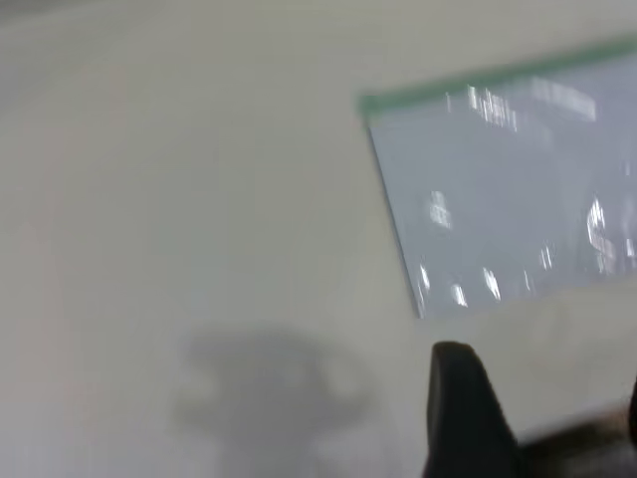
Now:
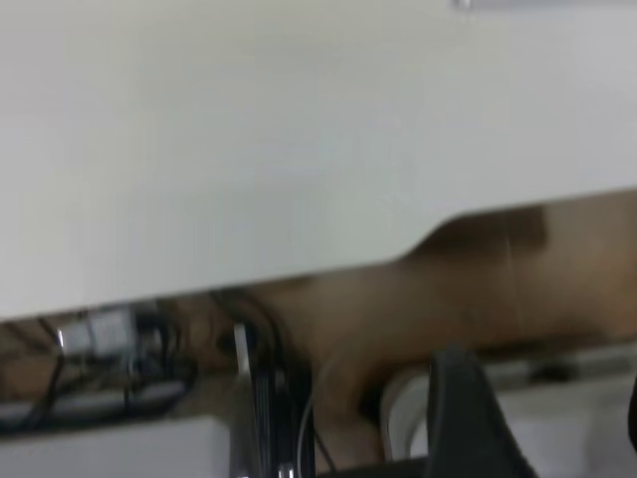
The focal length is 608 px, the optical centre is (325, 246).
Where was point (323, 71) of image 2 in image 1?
[326, 381]
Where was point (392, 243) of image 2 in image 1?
out of view
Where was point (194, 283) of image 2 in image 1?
out of view
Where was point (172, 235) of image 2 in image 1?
out of view
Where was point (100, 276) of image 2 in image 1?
out of view
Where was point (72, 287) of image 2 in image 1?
out of view
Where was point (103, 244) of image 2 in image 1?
out of view
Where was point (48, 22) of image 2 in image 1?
[117, 388]
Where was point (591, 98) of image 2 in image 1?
[525, 363]
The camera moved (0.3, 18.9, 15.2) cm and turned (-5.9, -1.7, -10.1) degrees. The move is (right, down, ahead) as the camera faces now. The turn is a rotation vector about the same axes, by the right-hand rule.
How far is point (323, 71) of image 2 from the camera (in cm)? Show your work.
In image 1: (326, 381)
Lens distortion: small
Without the rotation = (326, 381) rotated by (5.9, 1.7, 10.1) degrees = (326, 317)
Parallax in y = 317 − 71 = 246 px
Pixels from centre = 317 − 246 = 71 px
Depth = (focal length × move down − pixels from centre × move ahead) ÷ parallax = (608 × 18.9 − 71 × 15.2) ÷ 246 = (11491.2 − 1079.2) ÷ 246 = 10412 ÷ 246 = 42.3 cm
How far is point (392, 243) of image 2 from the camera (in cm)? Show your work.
In image 1: out of view, so can't triangulate
Depth by eye ≈ 42.7 cm
